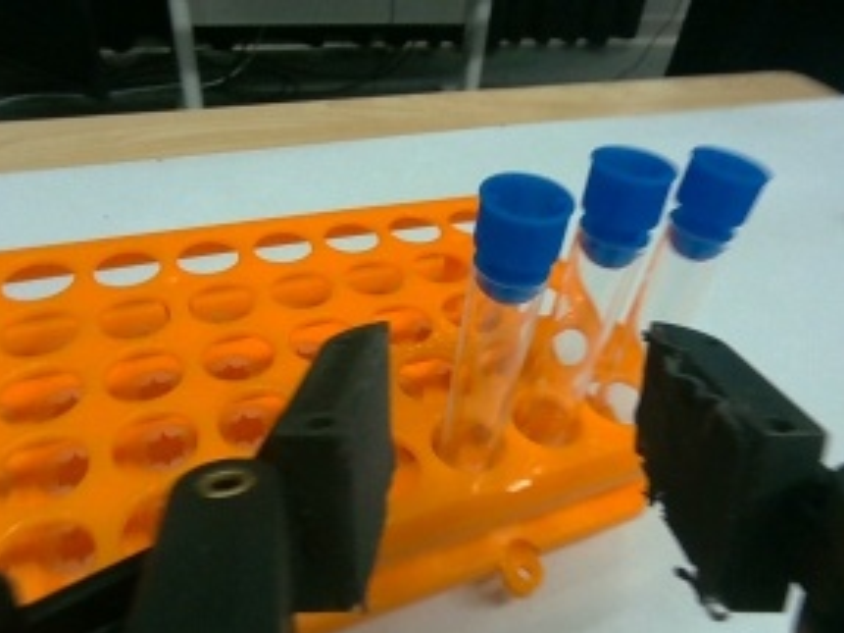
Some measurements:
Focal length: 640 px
**Question:** Sliding the blue-capped test tube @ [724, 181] straight sideways in the image until it meets the blue cap @ [524, 201], which direction would it travel: right or left? Answer in JSON.
**Answer:** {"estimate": "left"}

**Question:** Told to pick the object farther left in the photo, which should the robot choose: the blue cap @ [524, 201] or the blue-capped test tube? Answer in JSON.
**Answer:** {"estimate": "the blue cap"}

**Question:** If I add a logo on one half, which half makes it overlap the part of the orange rack @ [57, 372], left or right? Answer in JSON.
**Answer:** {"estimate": "left"}

**Question:** Would lifting the orange rack @ [57, 372] straight up in the picture leave it on the left side of the image? Answer in JSON.
**Answer:** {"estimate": "yes"}

